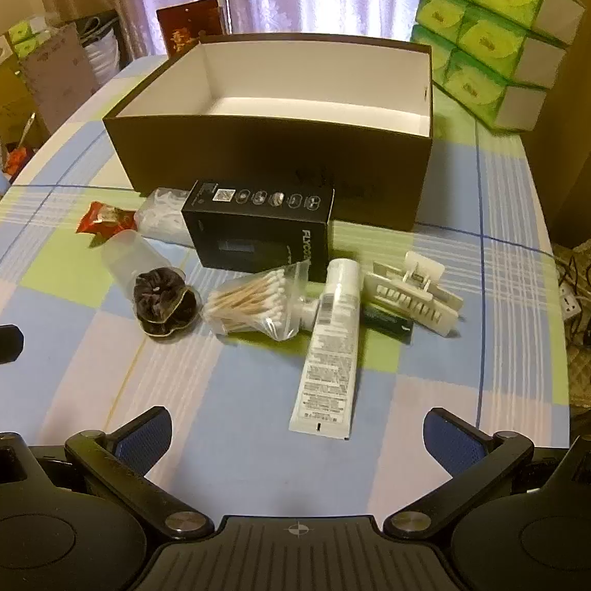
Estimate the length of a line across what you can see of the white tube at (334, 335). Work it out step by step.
True span ≈ 13.9 cm
Edges: (318, 434), (348, 259)
Apparent span = √((348 - 318)² + (434 - 259)²) = 178 px
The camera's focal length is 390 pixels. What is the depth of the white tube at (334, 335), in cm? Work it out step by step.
Depth = focal length × true span / apparent span = 390 × 13.9 / 178 = 30.5 cm
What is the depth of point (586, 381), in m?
0.593
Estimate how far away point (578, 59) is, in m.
0.460
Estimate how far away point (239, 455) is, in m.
0.278
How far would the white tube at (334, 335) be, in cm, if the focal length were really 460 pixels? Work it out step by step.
Depth = focal length × true span / apparent span = 460 × 13.9 / 178 = 35.9 cm
